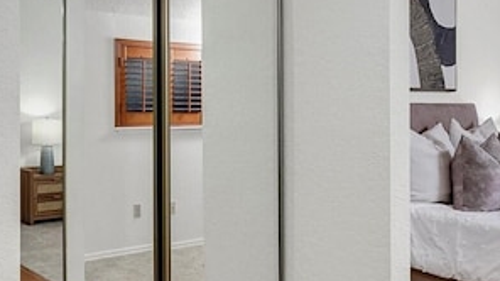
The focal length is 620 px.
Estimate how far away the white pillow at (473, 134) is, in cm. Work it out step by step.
Edge pixels: (448, 131), (497, 131)
Actual span ≈ 34.9 cm
Span in pixels = 497 − 448 = 49 px
Distance from the camera = focal length × actual span / span in pixels = 620 × 34.9 / 49 = 441.6 cm
